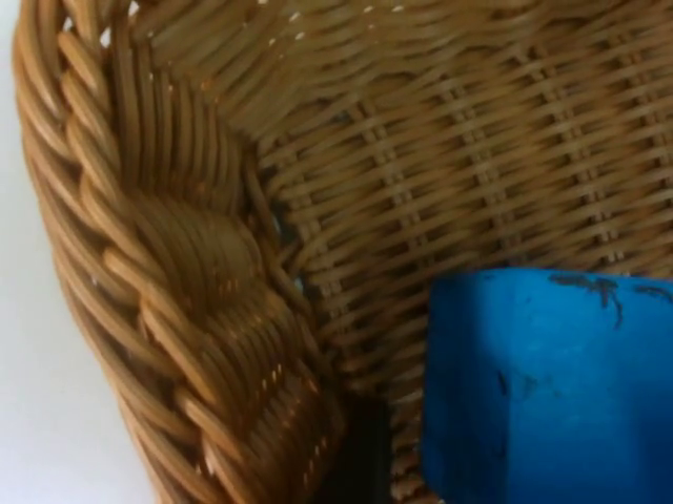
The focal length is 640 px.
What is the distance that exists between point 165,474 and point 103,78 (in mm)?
61

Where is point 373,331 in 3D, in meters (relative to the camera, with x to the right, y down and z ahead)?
(0.008, 0.016, 0.156)

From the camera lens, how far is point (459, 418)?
129 mm

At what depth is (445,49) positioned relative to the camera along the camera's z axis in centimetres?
15.5

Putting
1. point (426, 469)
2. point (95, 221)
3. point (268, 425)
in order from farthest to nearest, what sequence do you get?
point (426, 469) > point (268, 425) > point (95, 221)

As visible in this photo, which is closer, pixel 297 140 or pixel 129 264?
pixel 129 264

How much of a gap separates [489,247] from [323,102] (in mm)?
54

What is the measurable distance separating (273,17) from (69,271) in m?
0.062

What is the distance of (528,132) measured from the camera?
163 mm

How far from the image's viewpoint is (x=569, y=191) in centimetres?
16.4

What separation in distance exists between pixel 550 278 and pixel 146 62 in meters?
0.077

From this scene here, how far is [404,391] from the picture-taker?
15.6cm

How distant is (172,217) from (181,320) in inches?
0.89

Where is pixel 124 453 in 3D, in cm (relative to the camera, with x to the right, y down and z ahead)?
(-5.2, 4.6, 15.6)

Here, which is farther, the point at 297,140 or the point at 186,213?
the point at 297,140

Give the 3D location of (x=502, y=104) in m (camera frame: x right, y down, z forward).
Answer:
(0.040, -0.040, 0.162)

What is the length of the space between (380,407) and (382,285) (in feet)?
0.163

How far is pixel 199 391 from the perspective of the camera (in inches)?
3.93

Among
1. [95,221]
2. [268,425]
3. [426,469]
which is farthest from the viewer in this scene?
[426,469]

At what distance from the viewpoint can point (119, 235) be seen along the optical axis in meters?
0.097

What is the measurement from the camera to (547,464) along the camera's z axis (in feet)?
0.353

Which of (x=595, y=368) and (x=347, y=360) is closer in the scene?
(x=595, y=368)

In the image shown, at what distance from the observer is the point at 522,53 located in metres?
0.161
